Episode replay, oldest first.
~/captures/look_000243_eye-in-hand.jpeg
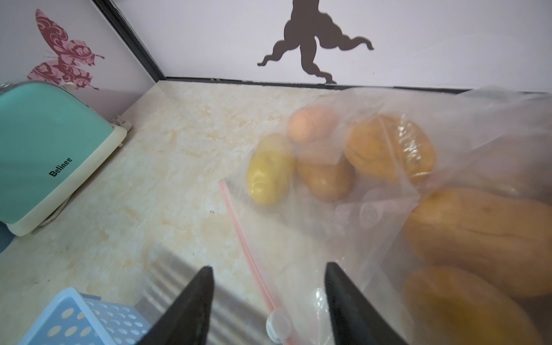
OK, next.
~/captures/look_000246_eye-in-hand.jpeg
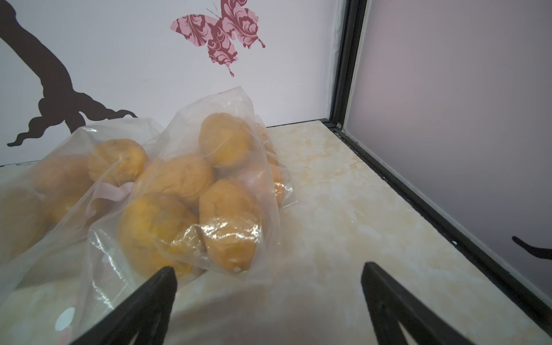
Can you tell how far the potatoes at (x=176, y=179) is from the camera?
Approximately 204 millimeters.
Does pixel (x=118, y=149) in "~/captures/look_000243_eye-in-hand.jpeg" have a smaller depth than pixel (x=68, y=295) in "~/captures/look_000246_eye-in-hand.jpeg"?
No.
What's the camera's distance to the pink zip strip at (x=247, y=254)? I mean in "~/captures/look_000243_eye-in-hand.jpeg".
Approximately 245 millimeters.
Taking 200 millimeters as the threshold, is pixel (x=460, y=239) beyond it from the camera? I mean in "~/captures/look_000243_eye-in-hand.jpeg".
No.
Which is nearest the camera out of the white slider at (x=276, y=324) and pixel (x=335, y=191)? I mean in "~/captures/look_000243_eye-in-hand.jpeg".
The white slider at (x=276, y=324).
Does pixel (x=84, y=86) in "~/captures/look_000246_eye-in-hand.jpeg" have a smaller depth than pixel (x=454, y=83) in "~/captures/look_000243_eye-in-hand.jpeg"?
No.
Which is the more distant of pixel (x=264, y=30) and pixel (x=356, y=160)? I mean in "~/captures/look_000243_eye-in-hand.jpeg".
Pixel (x=264, y=30).
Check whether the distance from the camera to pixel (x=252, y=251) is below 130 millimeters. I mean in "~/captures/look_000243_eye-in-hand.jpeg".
No.
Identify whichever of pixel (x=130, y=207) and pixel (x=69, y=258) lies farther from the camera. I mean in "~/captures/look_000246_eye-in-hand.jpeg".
Pixel (x=69, y=258).
